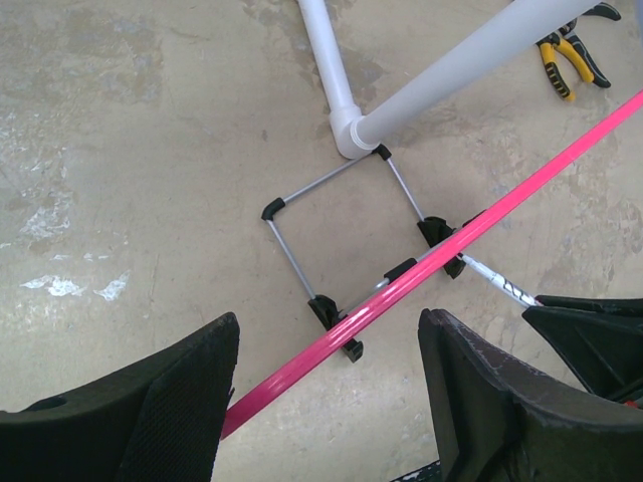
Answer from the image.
[request] Pixel (x=53, y=418) and pixel (x=10, y=135): which one is nearer to the camera?
[reply] Pixel (x=53, y=418) is the nearer one.
[request] Pixel (x=313, y=200) and pixel (x=33, y=356): which of them is farther from the lens?
[reply] Pixel (x=313, y=200) is deeper.
[request] Please report the distance between the lens and pixel (x=505, y=301). Use cm.
[reply] Somewhere near 50.6cm.
[request] Depth to pixel (x=498, y=21), please. Use cm.
[reply] About 23.1cm.
[request] Roughly how far is pixel (x=505, y=301) from pixel (x=53, y=418) in the actual scene (cm)?
[reply] About 51.6cm, straight-line.
[request] how far away is pixel (x=115, y=328) from the camera in this shot
Use cm.
[reply] Estimated at 37.1cm.
